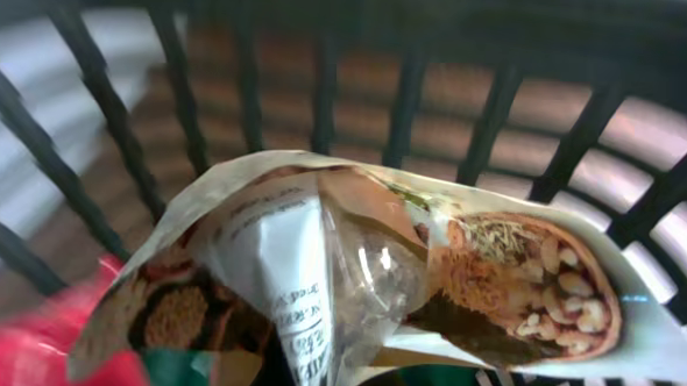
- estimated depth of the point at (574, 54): 13.0 centimetres.
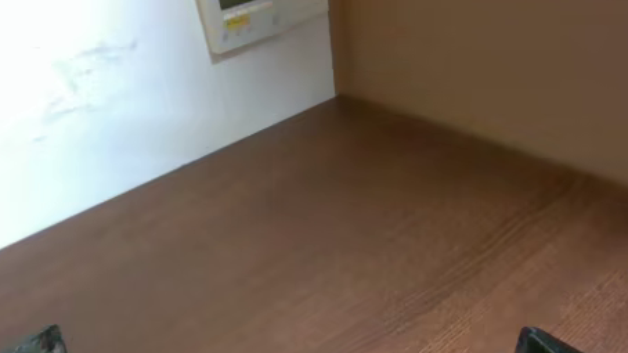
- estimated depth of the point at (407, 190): 53.4 centimetres.
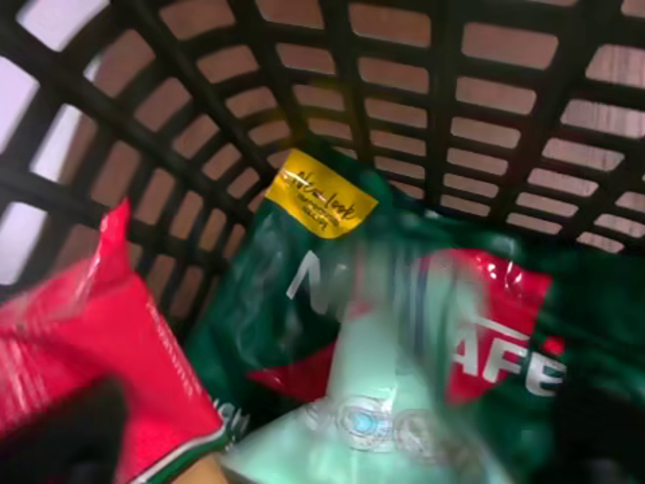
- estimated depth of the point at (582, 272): 20.4 centimetres.
